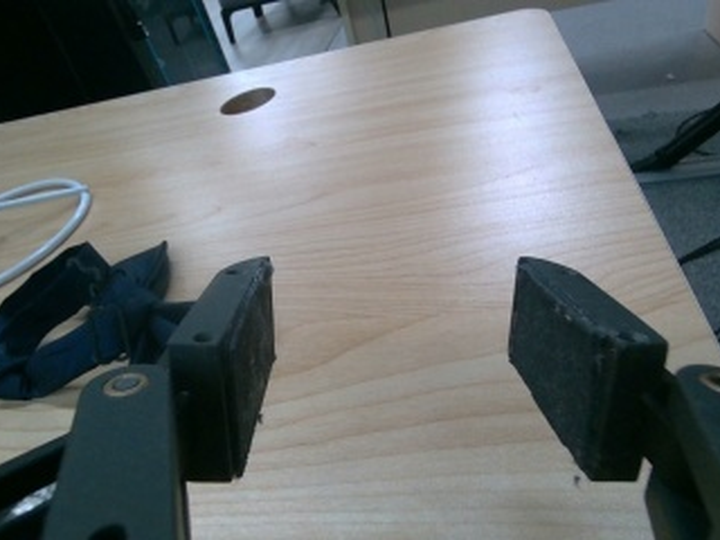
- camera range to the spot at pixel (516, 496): 135 mm
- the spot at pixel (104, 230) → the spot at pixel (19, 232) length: 78 mm
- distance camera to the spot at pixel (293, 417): 169 mm
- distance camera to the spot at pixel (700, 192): 1155 mm
